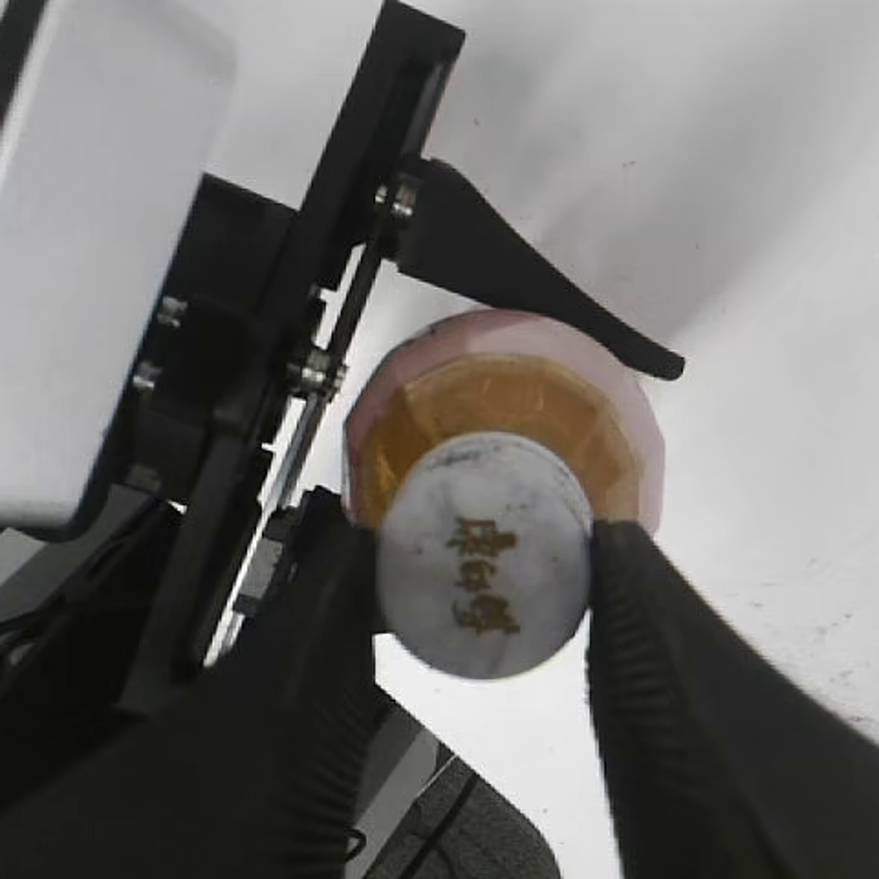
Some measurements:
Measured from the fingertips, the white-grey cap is 15 millimetres away.
